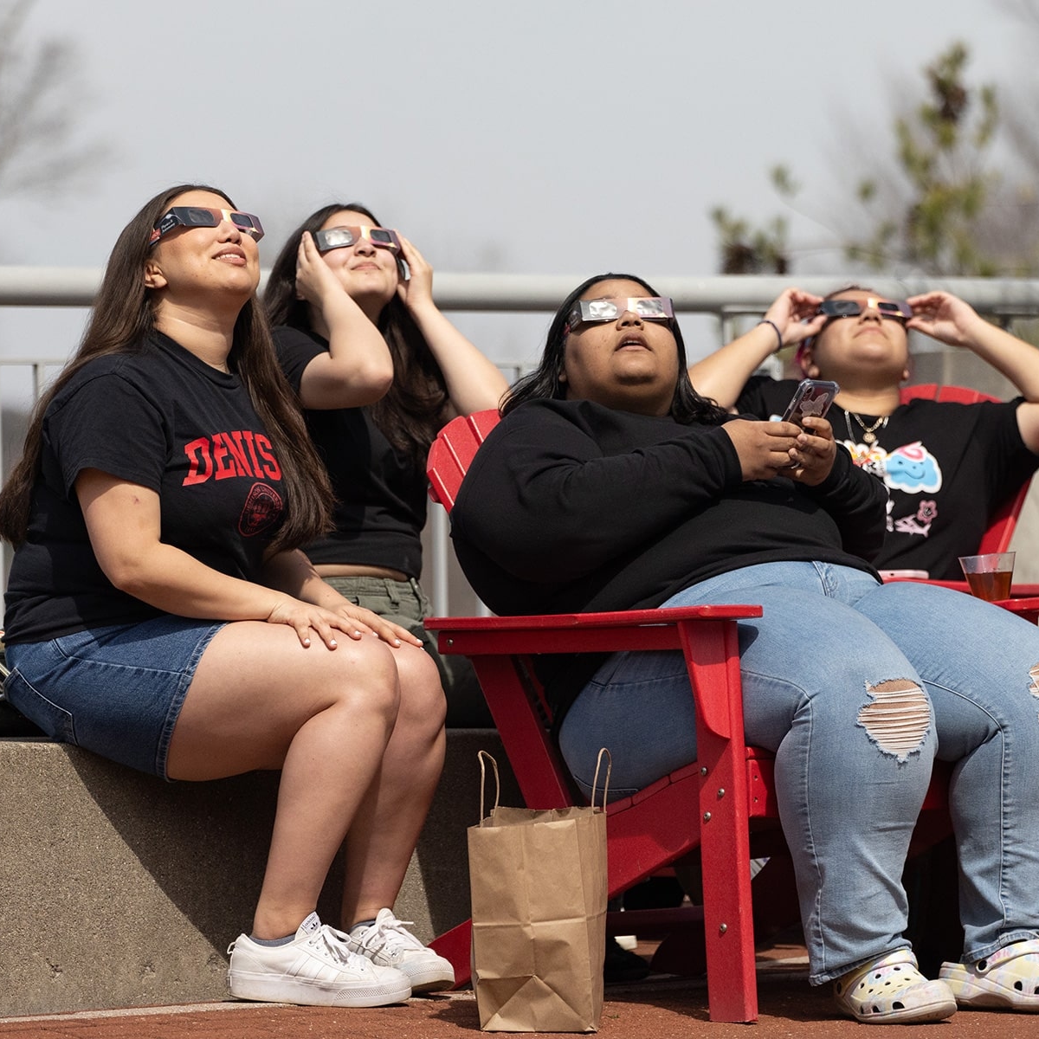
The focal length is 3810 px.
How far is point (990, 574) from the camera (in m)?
7.633
